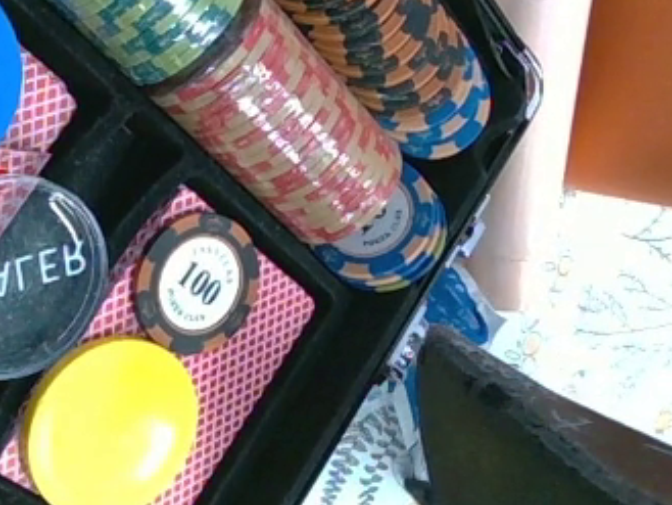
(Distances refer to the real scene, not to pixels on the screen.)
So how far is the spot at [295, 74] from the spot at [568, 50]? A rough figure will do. 5 inches.
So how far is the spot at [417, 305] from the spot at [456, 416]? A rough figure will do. 6 inches.
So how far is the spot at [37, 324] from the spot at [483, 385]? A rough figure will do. 5 inches.
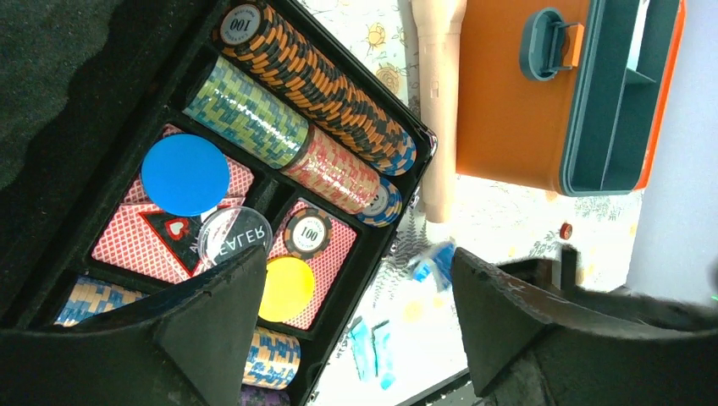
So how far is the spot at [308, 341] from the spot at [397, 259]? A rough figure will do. 5 inches.
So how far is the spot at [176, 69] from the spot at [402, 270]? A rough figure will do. 11 inches.
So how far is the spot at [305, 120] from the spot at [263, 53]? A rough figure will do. 2 inches.
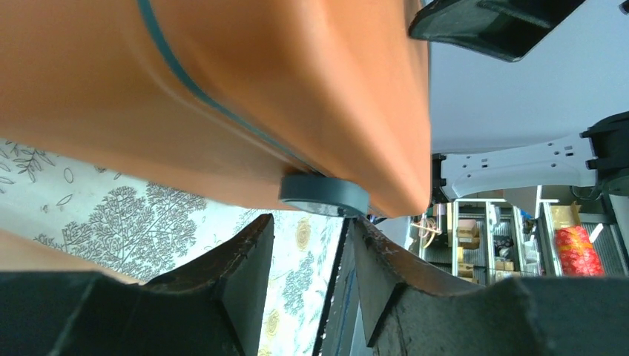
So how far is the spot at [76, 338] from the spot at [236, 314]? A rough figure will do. 2 inches.
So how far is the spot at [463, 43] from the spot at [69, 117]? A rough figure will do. 7 inches.
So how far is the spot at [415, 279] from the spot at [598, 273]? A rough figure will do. 171 inches.
